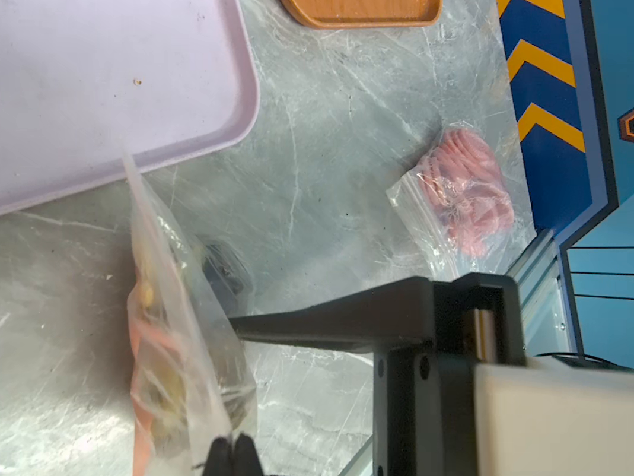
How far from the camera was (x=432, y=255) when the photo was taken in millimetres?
348

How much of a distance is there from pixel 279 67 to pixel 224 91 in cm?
5.8

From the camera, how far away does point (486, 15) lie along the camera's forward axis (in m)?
0.53

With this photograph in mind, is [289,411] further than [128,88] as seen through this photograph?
Yes

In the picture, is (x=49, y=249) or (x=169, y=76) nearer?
(x=49, y=249)

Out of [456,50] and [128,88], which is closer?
[128,88]

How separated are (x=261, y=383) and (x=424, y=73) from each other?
1.041 ft

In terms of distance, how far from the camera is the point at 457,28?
47.1 cm

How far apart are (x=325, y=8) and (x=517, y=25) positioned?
0.41 metres

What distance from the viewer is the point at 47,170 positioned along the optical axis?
6.29 inches

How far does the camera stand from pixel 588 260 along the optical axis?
2.190 ft

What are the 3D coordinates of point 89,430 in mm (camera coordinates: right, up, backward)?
(-109, -87, -174)

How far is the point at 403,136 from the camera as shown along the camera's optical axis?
1.268 feet

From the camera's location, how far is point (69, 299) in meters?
0.17

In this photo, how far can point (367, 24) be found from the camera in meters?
0.33

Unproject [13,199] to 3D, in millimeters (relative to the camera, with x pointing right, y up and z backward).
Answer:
(-131, 15, -150)

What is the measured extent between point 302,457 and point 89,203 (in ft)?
0.70
